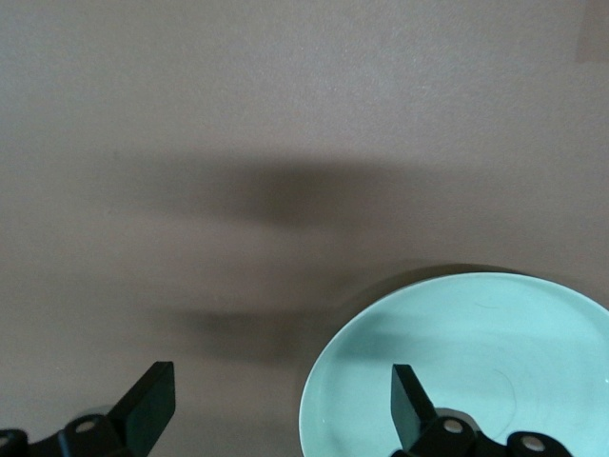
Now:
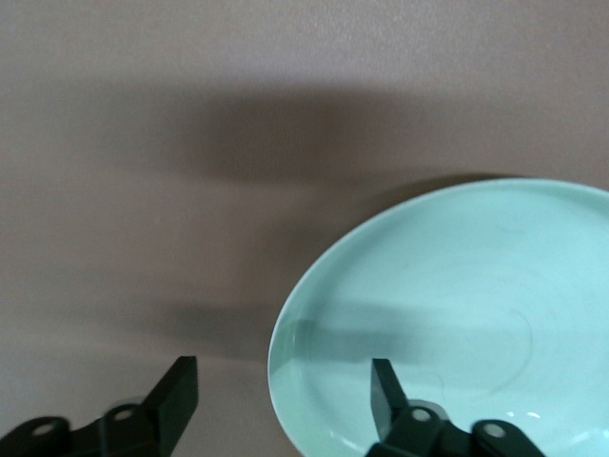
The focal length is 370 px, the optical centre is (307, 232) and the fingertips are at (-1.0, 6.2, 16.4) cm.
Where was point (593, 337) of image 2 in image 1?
[566, 395]
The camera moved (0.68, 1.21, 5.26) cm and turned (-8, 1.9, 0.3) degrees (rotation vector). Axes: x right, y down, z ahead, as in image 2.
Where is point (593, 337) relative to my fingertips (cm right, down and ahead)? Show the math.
In image 1: (566, 395)
Lens distortion: small
With the camera's turn undone = (566, 395) rotated by (8, -1.9, -0.3) degrees = (537, 333)
Parallax in x = 537 - 593 = -56 px
Pixels from centre = 537 - 307 = 230 px
Depth = (focal length * move right - pixels from centre * move ahead) / parallax = (370 * 0.68 - 230 * 5.26) / (-56) = (251.6 - 1209.8) / (-56) = -958.2 / (-56) = 17.1 cm
Right of the camera ≈ 13.4 cm
Down from the camera ≈ 4.9 cm
From the fingertips = (right, down, depth) - fingertips = (13.4, 4.9, 17.1) - (-1.0, 6.2, 16.4) = (14.4, -1.3, 0.7) cm
Between the fingers? no
